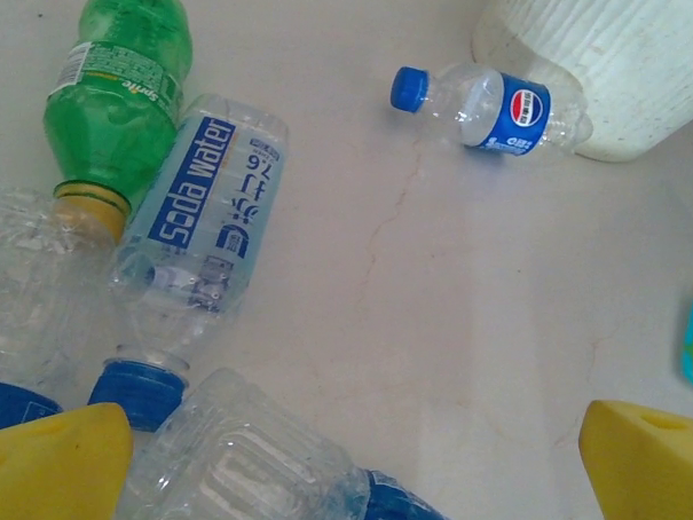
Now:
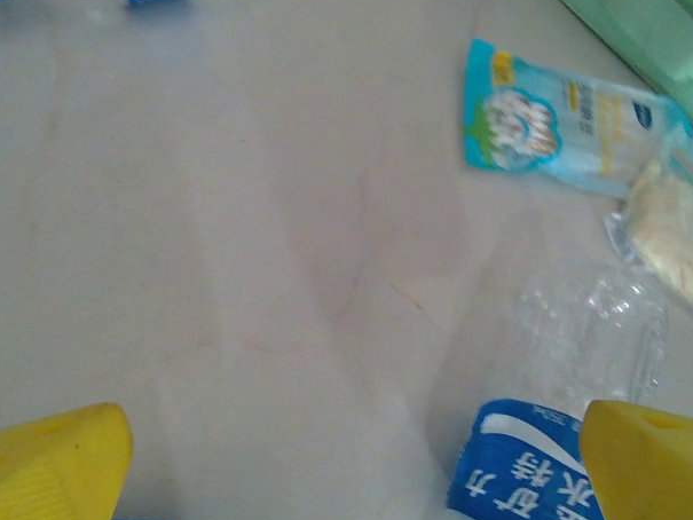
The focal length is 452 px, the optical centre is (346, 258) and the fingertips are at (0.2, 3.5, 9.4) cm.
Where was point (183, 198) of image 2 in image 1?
[470, 290]
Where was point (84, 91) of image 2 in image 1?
[425, 185]
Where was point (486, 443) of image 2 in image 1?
out of view
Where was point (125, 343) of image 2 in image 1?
[408, 372]
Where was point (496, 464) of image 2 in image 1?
out of view
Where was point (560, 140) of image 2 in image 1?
out of view
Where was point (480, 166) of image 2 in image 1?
[690, 380]
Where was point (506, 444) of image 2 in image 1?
out of view
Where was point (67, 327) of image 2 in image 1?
[374, 338]
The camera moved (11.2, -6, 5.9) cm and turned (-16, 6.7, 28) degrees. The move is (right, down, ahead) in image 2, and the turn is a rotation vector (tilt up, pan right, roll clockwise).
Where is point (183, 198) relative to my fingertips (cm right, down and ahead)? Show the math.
Match in image 1: (470, 290)
Lens distortion: small
With the camera's turn undone = (470, 290) rotated by (16, -6.7, -28) degrees = (390, 117)
Shift in x = 390 - 183 = 207 px
Pixels from centre = 390 - 346 = 44 px
Depth = (focal length * move right - pixels from centre * move ahead) / shift = (452 * 11.2 - 44 * 5.9) / 207 = (5062.4 - 259.6) / 207 = 4802.8 / 207 = 23.2 cm
Right of the camera = (x - centre x) * depth / focal length = (183 - 346) * 23.2 / 452 = -8.4 cm
Down from the camera = (y - centre y) * depth / focal length = (198 - 258) * 23.2 / 452 = -3.1 cm
From the fingertips = (right, down, depth) - fingertips = (-8.4, -3.1, 23.2) - (0.2, 3.5, 9.4) = (-8.6, -6.6, 13.8) cm
Is that point where the fingertips would close? no
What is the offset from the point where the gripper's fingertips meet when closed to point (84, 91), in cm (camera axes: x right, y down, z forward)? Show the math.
Match in image 1: (425, 185)
Lens distortion: small
With the camera's turn undone = (425, 185) rotated by (16, -6.7, -28) degrees = (299, 33)
Shift in x = 299 - 84 = 215 px
Pixels from centre = 299 - 346 = -47 px
Depth = (focal length * move right - pixels from centre * move ahead) / shift = (452 * 11.2 - (-47) * 5.9) / 215 = (5062.4 - (-277.3)) / 215 = 5339.7 / 215 = 24.8 cm
Right of the camera ≈ -14.6 cm
Down from the camera ≈ -9.3 cm
From the fingertips = (right, down, depth) - fingertips = (-14.6, -9.3, 24.8) - (0.2, 3.5, 9.4) = (-14.8, -12.8, 15.4) cm
Is that point where the fingertips would close? no
